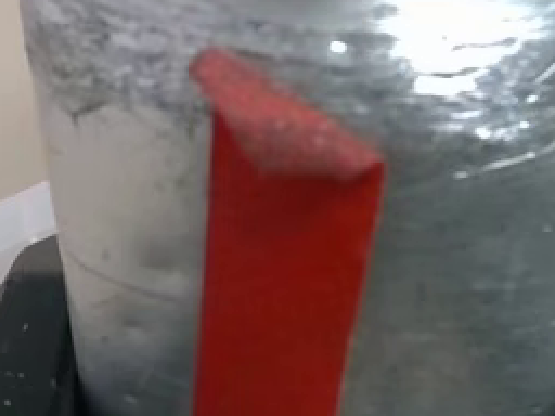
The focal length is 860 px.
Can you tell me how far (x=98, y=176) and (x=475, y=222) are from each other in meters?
0.025

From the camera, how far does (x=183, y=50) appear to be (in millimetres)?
54

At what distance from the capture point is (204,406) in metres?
0.058

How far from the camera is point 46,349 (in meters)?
0.066

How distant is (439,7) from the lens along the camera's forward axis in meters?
0.055

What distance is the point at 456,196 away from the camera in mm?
55

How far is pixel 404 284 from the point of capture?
2.22 inches

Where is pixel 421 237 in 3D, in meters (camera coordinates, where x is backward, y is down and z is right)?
(-0.056, 0.002, 0.009)

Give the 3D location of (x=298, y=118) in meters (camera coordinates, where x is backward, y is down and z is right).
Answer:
(-0.053, -0.006, 0.001)

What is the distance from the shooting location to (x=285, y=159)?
53 millimetres

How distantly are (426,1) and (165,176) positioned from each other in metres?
0.020

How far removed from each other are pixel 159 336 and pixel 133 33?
0.069ft

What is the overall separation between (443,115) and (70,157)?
0.083ft

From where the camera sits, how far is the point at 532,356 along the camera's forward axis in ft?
0.204

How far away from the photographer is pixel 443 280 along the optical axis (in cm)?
5.7

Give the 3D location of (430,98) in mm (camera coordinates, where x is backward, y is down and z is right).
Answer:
(-54, -7, 9)
